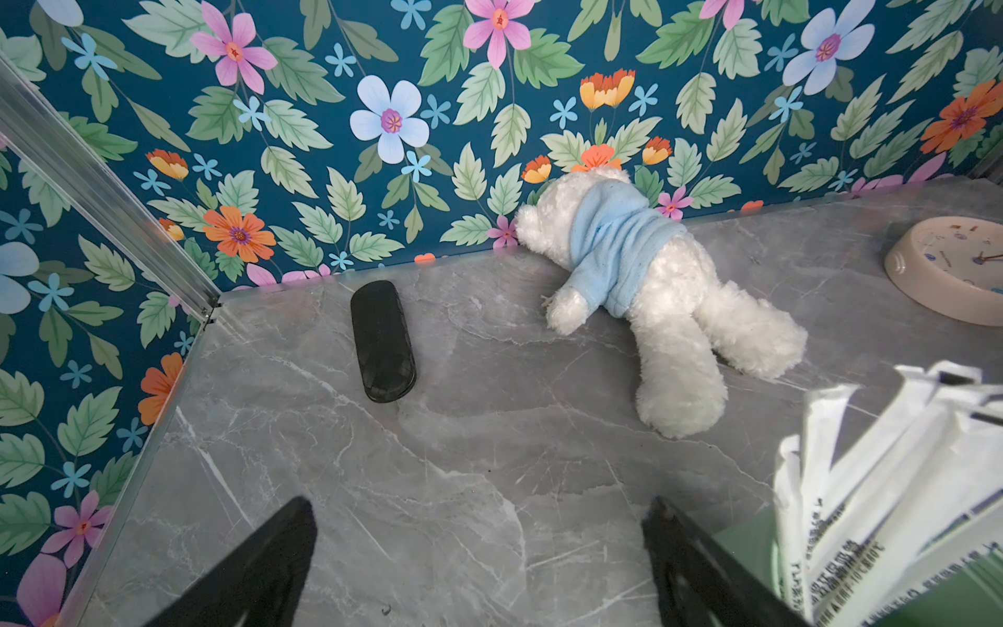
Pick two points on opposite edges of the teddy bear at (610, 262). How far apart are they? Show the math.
Physical size ≈ 25.5 cm
Edges: (542, 193), (720, 372)
Apparent size = √((720 - 542)² + (372 - 193)²) = 252 px
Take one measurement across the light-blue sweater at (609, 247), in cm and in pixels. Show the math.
Physical size ≈ 11.5 cm
Edges: (579, 291), (646, 198)
Apparent size = √((646 - 579)² + (291 - 198)²) = 115 px
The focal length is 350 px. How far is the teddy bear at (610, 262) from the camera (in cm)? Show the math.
Distance = focal length × physical size / apparent size = 350 × 25.5 / 252 = 35.4 cm
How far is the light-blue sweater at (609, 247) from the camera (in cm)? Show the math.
Distance = focal length × physical size / apparent size = 350 × 11.5 / 115 = 35.0 cm
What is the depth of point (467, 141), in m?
0.417
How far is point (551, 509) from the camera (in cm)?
30.9
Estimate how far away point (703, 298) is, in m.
0.357
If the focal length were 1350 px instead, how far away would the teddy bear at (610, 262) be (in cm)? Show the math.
Distance = focal length × physical size / apparent size = 1350 × 25.5 / 252 = 136.6 cm
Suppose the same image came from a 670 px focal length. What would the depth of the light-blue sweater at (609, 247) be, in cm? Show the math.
Distance = focal length × physical size / apparent size = 670 × 11.5 / 115 = 67.0 cm
